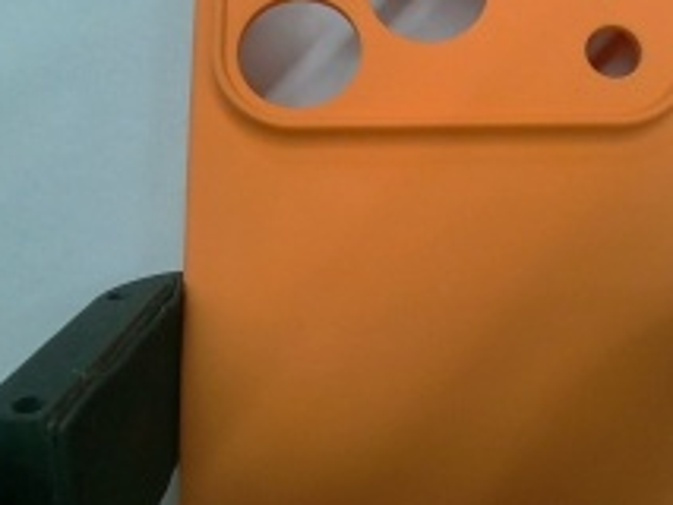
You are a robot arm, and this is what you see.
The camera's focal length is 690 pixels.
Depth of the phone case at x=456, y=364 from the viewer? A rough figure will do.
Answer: Around 0.08 m.
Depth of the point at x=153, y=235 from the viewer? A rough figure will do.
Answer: Around 0.11 m.
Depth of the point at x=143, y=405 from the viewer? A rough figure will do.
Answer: Around 0.08 m.
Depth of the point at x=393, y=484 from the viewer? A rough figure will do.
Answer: Around 0.08 m.
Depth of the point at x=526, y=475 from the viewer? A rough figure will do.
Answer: Around 0.08 m.
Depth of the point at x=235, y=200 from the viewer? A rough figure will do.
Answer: Around 0.09 m.
